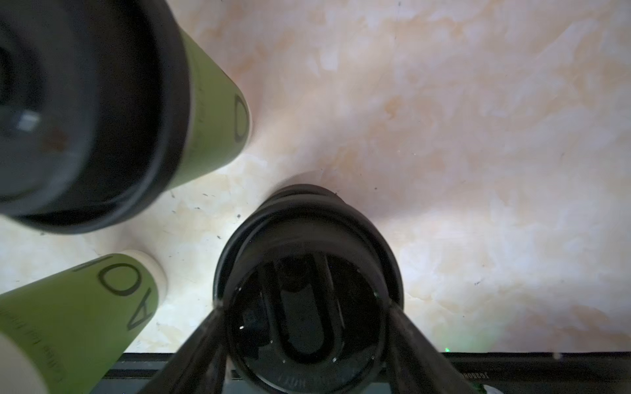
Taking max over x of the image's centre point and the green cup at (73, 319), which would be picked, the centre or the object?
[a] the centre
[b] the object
[a] the centre
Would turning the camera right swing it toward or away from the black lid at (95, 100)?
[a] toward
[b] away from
[b] away from
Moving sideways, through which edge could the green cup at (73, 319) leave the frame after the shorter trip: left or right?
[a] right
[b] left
[b] left
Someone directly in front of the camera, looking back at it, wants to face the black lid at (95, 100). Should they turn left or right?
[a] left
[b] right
[b] right
